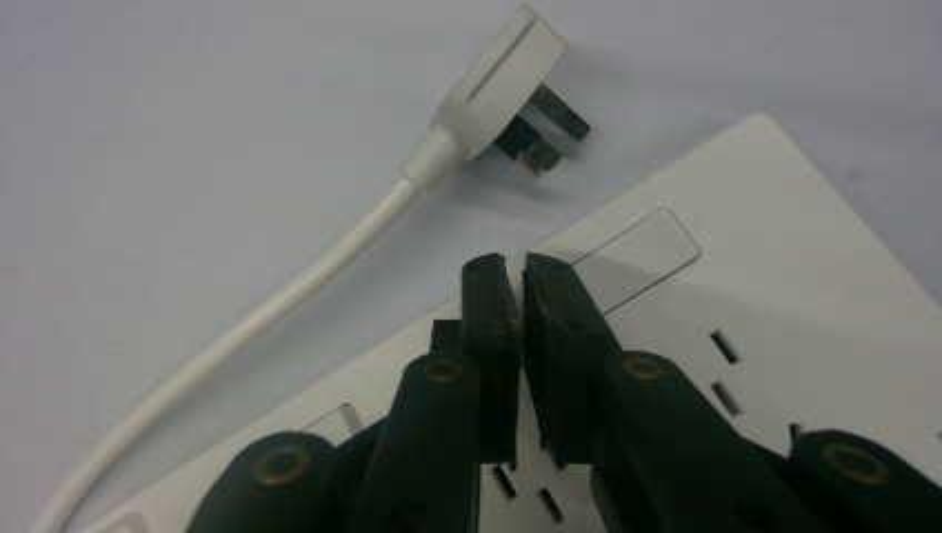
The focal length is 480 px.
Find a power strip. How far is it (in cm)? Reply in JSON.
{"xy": [747, 283], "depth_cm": 10.5}
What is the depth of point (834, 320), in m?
0.10
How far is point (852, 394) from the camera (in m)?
0.10
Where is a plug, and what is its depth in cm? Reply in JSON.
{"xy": [478, 121], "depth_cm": 11.6}
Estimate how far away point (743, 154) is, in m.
0.11
